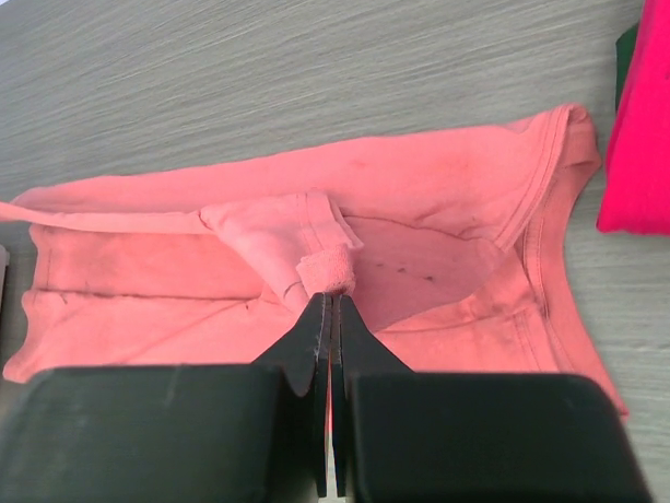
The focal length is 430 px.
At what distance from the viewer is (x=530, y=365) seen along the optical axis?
0.282m

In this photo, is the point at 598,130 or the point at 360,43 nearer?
the point at 598,130

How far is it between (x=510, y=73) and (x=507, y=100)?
0.020 metres

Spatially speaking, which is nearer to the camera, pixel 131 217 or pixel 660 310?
pixel 660 310

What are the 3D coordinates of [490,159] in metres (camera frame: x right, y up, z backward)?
(0.113, 0.067, -0.308)

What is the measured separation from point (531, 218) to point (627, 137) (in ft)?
0.280

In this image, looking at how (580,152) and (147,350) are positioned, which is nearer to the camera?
(580,152)

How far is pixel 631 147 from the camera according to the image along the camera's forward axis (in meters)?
0.214

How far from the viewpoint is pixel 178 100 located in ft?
1.570

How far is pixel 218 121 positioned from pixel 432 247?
0.267 metres

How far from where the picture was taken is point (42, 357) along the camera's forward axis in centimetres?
52.8

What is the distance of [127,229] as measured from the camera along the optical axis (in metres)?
0.444

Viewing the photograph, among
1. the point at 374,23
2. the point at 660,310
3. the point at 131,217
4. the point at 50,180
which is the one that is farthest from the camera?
the point at 50,180

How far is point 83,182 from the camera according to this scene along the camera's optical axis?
1.743 feet

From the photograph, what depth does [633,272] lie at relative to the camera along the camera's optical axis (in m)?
0.265

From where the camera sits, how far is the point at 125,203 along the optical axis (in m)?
0.491

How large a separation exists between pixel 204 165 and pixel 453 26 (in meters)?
0.271

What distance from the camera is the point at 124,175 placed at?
0.507m

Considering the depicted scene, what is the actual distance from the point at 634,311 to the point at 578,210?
0.072 metres

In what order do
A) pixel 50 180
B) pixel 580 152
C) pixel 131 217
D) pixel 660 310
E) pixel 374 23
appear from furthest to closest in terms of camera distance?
pixel 50 180
pixel 131 217
pixel 374 23
pixel 580 152
pixel 660 310

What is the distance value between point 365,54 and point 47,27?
1.776 feet

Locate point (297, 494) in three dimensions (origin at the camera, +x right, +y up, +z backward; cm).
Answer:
(-0.6, -3.9, -6.8)

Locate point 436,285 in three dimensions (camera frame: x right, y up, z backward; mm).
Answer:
(74, -25, -310)
